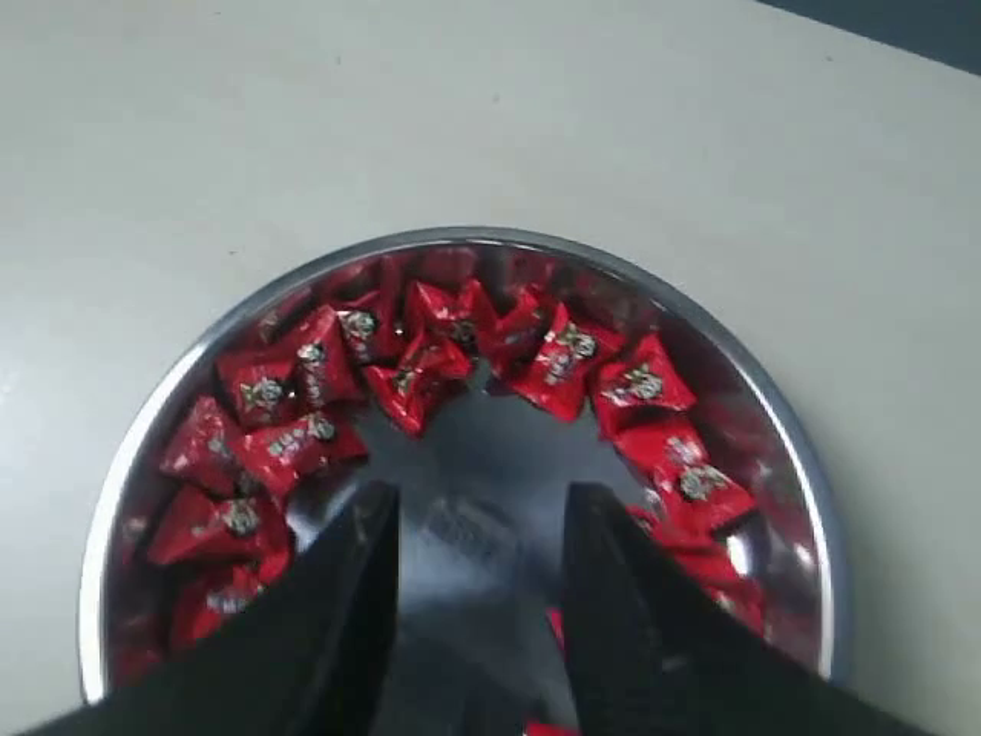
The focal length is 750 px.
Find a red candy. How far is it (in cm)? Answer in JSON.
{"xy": [574, 348], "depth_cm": 29.1}
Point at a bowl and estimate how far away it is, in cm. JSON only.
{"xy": [488, 471], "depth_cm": 28.3}
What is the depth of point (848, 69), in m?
0.391
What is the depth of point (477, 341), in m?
0.294
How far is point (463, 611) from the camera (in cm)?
25.7
